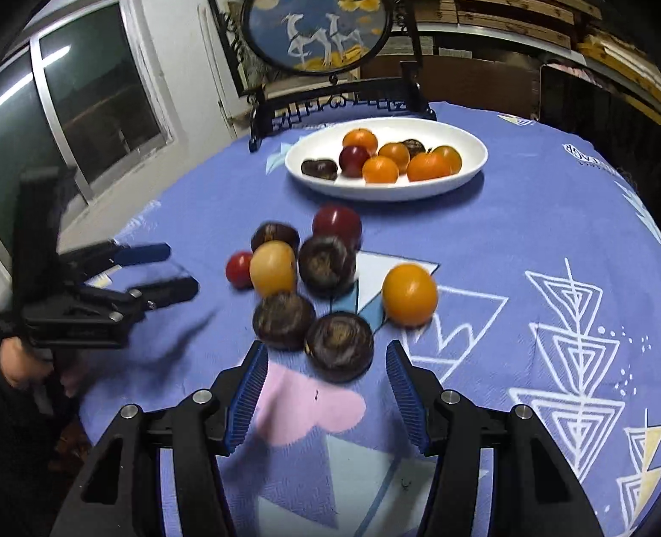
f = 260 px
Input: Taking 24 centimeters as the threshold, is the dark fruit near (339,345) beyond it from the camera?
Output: No.
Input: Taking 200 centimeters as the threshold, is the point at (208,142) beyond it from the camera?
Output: No.
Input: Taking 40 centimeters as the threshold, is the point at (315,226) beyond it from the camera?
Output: No.
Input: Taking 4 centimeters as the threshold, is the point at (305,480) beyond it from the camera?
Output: Yes.
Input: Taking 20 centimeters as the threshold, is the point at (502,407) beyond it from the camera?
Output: No.
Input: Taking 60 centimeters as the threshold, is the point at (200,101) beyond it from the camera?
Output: Yes.
